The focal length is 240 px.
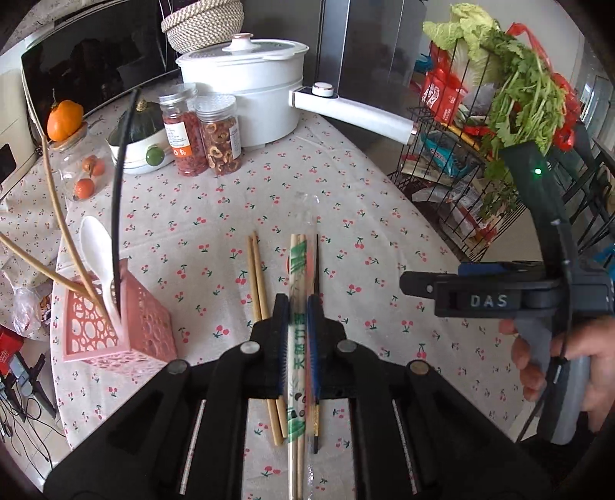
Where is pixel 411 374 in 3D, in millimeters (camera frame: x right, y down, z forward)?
(38, 44, 63)

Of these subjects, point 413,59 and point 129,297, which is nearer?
point 129,297

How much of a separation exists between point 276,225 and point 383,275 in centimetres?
14.9

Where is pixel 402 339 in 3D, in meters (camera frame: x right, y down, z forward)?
(0.112, 0.104, 0.219)

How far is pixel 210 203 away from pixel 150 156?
12.4 cm

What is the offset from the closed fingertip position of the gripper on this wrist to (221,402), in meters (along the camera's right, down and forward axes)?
(-0.021, 0.010, -0.077)

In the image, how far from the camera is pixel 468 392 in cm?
17.1

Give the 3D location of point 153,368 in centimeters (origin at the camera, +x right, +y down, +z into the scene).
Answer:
(-13.6, 12.0, 17.0)

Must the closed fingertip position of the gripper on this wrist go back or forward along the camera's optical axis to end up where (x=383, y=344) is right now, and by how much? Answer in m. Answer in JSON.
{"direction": "forward", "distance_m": 0.087}

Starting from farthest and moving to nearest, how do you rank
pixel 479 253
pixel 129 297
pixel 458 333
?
pixel 479 253
pixel 458 333
pixel 129 297

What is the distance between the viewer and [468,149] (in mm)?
305

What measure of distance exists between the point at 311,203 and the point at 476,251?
373 mm

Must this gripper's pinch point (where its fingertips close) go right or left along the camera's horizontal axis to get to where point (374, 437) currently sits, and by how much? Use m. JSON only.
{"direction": "right", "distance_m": 0.019}

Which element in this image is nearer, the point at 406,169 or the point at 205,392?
the point at 205,392

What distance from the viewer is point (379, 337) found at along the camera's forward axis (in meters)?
0.223

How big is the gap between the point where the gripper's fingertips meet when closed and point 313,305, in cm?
2.2

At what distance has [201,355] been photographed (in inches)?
7.99

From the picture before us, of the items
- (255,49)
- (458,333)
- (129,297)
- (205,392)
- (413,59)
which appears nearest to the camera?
(205,392)

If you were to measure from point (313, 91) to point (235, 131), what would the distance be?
0.141m

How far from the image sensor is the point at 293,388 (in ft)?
0.339

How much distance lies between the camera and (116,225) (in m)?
0.113

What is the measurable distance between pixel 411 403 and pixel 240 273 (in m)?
0.231

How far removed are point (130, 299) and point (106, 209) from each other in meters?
0.271

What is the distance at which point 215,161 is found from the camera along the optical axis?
0.340 metres

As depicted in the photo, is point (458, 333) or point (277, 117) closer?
point (458, 333)

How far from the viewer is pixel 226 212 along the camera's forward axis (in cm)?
31.2

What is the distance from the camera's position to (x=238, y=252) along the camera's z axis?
27.8 centimetres
